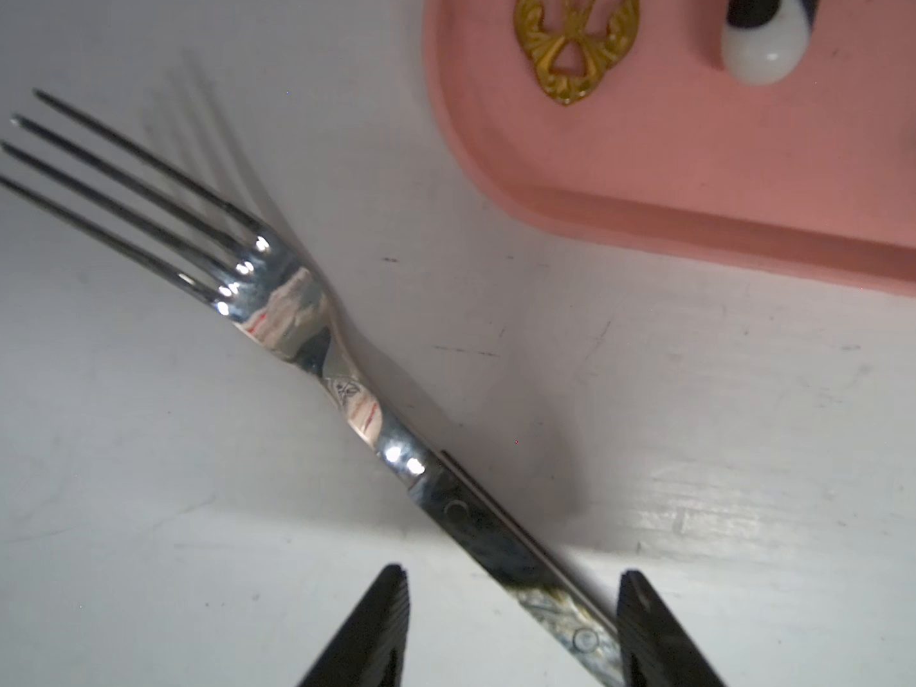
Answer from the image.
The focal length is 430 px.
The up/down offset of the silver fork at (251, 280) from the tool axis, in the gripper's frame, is 5.2 cm up.
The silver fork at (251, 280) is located 9.3 cm from the end effector's fingertips.
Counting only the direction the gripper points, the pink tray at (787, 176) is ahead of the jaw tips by 3.8 cm.
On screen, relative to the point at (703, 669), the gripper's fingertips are higher.
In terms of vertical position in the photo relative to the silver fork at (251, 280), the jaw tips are further down.
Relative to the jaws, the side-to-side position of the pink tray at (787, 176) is 5.9 cm right.
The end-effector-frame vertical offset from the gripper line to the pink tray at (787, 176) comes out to 7.5 cm up.
